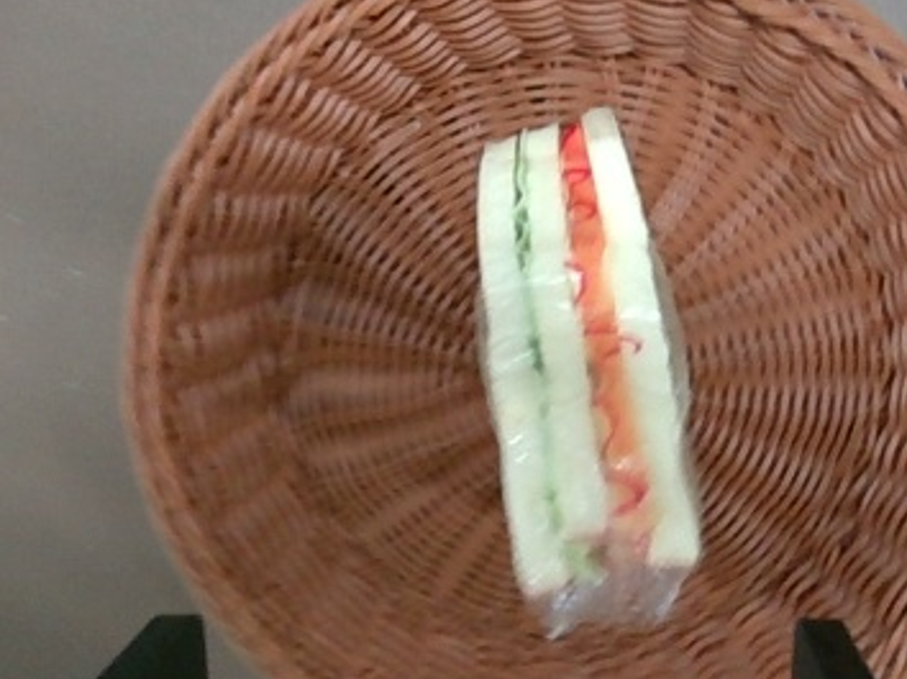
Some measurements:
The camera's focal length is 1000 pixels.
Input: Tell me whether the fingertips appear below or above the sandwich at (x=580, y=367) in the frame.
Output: Below
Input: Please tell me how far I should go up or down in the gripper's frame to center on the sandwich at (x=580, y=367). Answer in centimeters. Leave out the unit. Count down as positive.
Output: -2.1
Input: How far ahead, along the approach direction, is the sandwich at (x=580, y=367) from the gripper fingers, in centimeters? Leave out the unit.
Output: 11.0
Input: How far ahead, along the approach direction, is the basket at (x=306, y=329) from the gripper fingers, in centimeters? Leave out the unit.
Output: 20.2
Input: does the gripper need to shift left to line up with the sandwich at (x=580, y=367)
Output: No
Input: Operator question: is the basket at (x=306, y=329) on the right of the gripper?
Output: No
